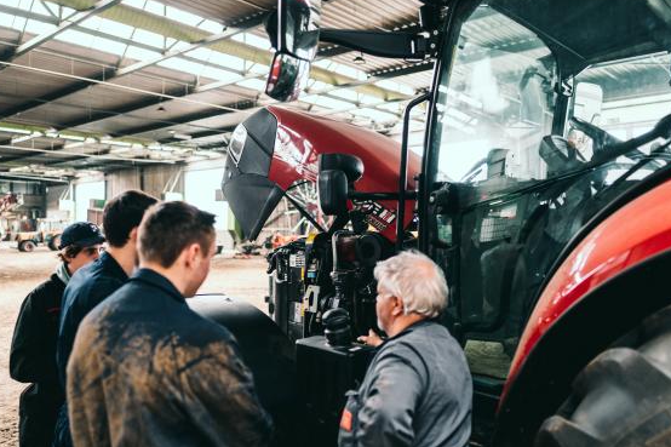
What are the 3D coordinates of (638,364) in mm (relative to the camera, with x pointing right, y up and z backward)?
(679, -314, -1221)

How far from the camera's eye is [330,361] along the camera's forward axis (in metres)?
2.36

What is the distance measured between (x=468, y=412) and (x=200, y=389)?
850 millimetres

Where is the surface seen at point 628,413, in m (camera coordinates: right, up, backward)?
(0.65, -0.42, -1.22)

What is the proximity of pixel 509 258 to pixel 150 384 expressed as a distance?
1361 mm

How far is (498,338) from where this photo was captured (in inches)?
84.8

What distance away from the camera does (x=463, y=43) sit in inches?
86.4

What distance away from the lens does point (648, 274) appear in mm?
1345

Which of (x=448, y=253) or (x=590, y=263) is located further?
(x=448, y=253)

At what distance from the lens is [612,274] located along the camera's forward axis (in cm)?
133

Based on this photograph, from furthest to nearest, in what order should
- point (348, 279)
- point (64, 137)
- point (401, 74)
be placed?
point (64, 137), point (401, 74), point (348, 279)

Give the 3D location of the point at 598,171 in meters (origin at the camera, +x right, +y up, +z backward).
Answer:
(0.88, 0.17, -1.80)

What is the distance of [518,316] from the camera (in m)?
2.08

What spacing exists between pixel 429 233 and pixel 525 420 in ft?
2.88

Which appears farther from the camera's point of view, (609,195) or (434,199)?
(434,199)

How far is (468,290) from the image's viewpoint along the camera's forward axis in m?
2.26

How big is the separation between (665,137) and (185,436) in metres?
1.63

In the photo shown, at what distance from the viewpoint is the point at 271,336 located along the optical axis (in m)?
2.85

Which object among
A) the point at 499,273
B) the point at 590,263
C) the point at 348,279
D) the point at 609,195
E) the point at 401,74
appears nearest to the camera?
the point at 590,263

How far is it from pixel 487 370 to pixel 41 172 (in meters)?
43.0

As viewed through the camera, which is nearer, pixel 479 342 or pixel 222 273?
pixel 479 342

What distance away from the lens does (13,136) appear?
2496cm

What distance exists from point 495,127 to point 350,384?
3.98 ft
